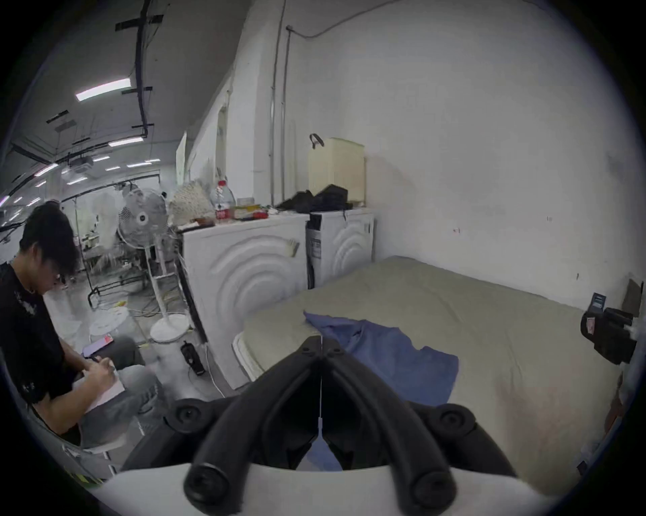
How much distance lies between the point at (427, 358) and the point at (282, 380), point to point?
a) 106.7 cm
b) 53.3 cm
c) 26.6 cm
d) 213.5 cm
b) 53.3 cm
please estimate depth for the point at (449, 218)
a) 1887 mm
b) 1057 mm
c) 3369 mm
b) 1057 mm
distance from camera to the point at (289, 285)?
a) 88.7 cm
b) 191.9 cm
a) 88.7 cm
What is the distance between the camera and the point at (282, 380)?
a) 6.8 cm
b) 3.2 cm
a) 6.8 cm
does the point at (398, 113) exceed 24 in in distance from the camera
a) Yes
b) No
a) Yes
